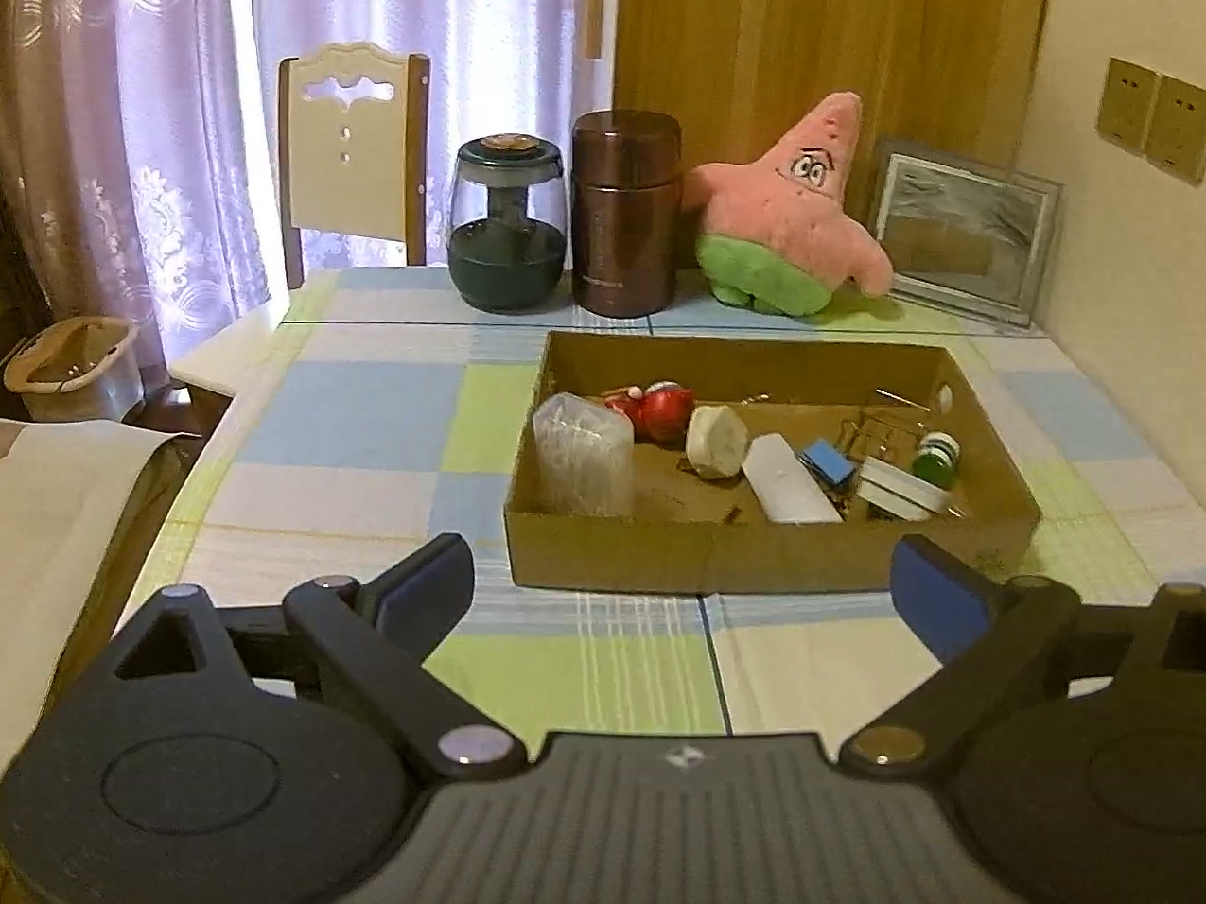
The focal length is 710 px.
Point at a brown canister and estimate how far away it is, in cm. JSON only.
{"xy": [626, 156], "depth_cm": 63.3}
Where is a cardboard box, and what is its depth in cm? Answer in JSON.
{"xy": [694, 536], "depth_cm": 38.9}
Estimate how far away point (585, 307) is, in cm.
72.0
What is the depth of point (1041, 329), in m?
0.763
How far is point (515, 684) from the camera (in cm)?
35.5
